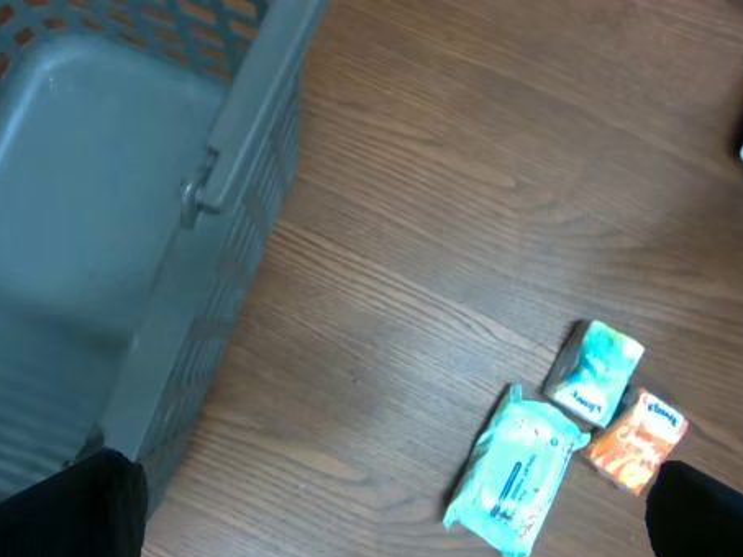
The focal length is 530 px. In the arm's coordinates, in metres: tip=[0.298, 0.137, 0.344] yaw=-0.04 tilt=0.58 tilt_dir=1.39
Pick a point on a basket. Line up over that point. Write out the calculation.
Basket: at (30, 246)
Going straight down, the gripper lands at: (353, 386)
Offset right in the image: about -0.255 m
Offset up in the image: about 0.108 m
Image right, in the arm's axes = (cos(yaw), sin(yaw)) = (cos(-0.04), sin(-0.04)) = (0.999, -0.040)
Image up, in the arm's axes = (-sin(yaw), cos(yaw)) = (0.040, 0.999)
Move = offset right * image right + offset up * image up = -0.255 * (0.999, -0.040) + 0.108 * (0.040, 0.999) = (-0.250, 0.118) m
Goal = tip + move = (0.298, 0.137) + (-0.250, 0.118) = (0.048, 0.255) m
Distance to move = sqrt((-0.250)^2 + 0.118^2) = 0.276 m
Lined up to begin with (within 0.02 m)? 0.276 >= 0.02, so no
